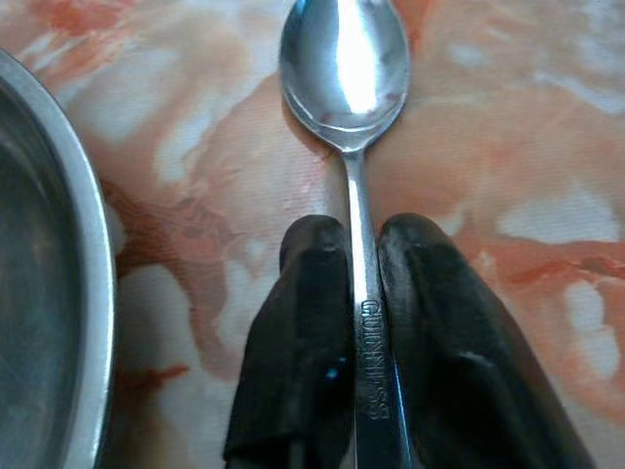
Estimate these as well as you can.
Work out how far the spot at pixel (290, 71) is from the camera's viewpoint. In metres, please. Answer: 0.107
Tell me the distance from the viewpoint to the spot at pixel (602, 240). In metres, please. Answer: 0.099
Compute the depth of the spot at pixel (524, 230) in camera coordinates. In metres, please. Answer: 0.101
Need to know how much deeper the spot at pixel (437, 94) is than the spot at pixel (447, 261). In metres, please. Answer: 0.051
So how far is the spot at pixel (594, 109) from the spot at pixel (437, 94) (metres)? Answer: 0.047
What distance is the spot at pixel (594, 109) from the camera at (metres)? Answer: 0.115
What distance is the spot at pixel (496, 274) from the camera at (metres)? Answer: 0.099
